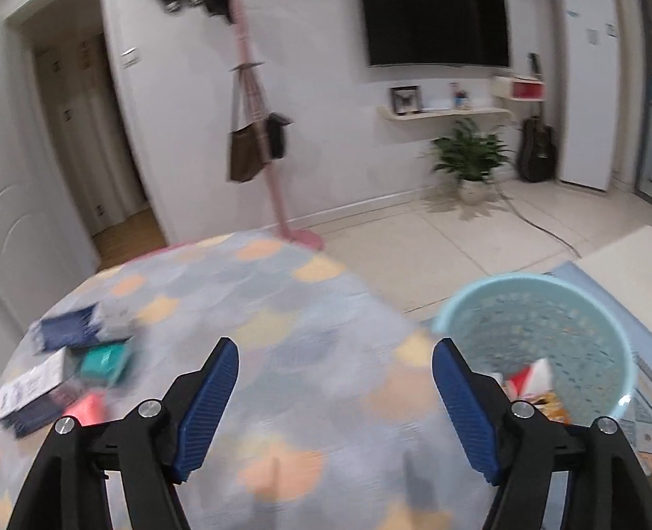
Is a round table visible?
yes
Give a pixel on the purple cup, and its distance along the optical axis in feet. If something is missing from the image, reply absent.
absent
